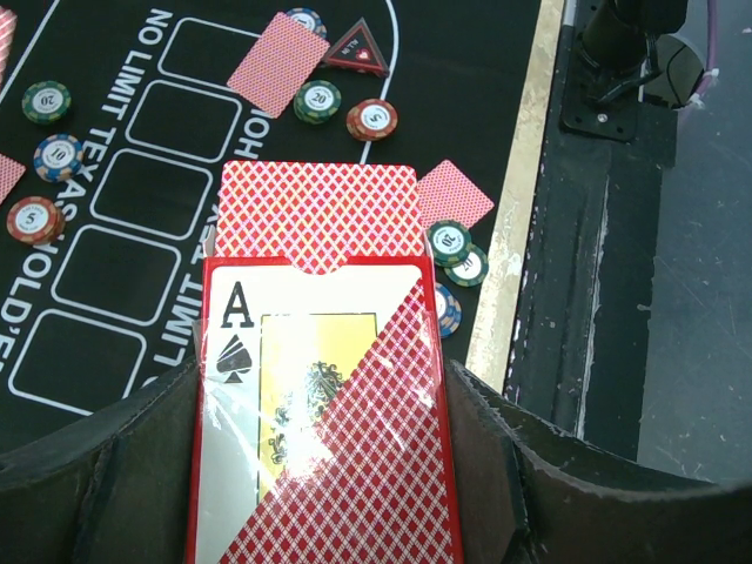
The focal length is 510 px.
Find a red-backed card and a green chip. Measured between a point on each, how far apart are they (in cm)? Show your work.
Red-backed card: at (276, 67), depth ≈ 48.3 cm
Green chip: at (48, 96), depth ≈ 45.2 cm
Difference in the image plane ≈ 20.6 cm
Depth difference = 48.3 - 45.2 = 3.1 cm
Distance = sqrt(difference in the image plane^2 + depth difference^2) = sqrt(20.6^2 + 3.1^2) = 20.8 cm
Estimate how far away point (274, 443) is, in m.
0.12
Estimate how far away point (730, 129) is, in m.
0.49
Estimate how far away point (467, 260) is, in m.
0.44
